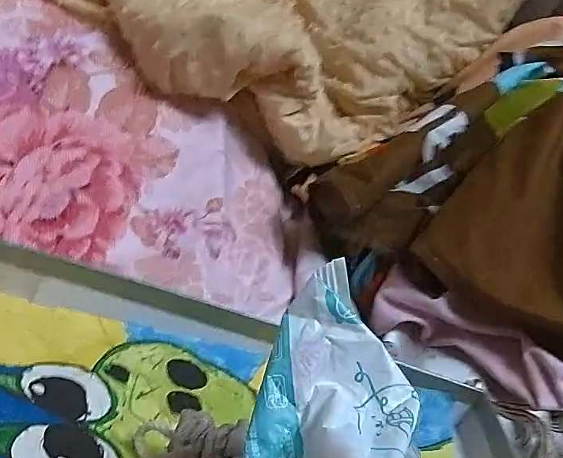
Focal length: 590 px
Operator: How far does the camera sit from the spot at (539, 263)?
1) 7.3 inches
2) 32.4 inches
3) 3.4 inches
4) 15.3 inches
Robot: 4)
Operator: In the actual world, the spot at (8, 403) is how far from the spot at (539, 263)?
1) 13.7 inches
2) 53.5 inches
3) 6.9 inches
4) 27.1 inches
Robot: 1)
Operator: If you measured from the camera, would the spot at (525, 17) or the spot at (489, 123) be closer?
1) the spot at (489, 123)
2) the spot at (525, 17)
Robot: 1)
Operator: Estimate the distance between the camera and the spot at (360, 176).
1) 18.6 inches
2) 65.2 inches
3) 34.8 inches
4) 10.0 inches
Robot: 1)
